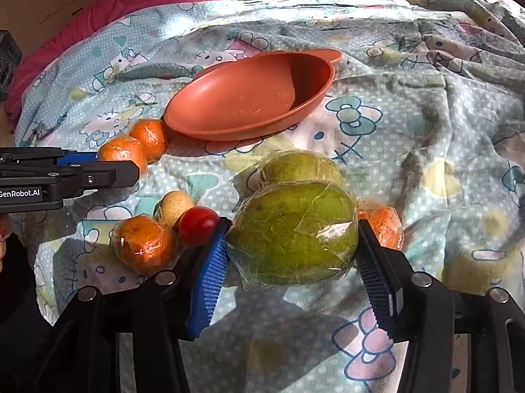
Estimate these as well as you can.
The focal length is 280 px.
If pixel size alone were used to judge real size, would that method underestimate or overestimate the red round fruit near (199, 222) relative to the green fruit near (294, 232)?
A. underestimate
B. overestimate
A
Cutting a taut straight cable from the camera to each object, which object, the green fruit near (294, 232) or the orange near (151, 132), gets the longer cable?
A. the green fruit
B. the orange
B
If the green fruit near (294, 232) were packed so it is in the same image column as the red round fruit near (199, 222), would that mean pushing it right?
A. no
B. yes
A
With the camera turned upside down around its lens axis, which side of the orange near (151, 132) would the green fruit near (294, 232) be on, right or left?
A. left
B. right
A
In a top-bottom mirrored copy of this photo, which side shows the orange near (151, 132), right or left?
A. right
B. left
B
